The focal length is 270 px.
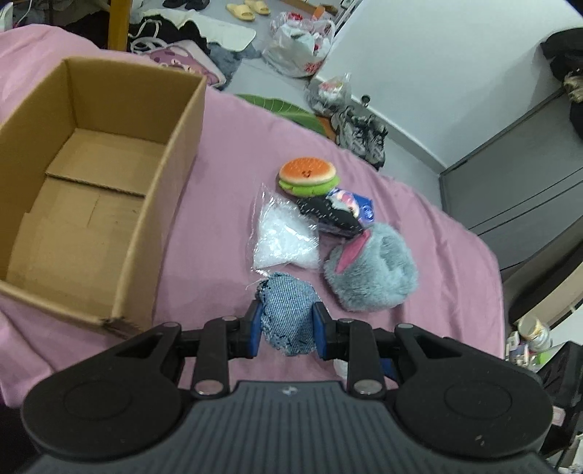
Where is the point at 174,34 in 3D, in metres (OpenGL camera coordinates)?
(-0.434, 0.797, -0.734)

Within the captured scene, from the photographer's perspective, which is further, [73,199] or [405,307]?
[405,307]

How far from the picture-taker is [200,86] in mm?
164

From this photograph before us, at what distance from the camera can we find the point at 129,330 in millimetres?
112

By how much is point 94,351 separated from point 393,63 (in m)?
1.255

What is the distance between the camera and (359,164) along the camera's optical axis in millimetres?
335

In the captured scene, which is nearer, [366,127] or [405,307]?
[405,307]

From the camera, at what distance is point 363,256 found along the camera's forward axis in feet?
0.725

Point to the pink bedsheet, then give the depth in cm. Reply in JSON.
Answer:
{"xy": [219, 219], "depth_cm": 23.2}

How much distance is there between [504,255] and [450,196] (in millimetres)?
486

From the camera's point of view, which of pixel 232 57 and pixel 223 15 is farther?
pixel 223 15

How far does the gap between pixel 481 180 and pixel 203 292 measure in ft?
4.288

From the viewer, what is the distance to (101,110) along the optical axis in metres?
0.183

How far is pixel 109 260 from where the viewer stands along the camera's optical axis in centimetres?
17.5

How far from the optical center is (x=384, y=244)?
23.6cm

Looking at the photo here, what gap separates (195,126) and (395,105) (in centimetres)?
117.3

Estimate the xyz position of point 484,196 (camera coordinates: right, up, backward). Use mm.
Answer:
(886, 213, -977)

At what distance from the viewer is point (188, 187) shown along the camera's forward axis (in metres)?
0.230
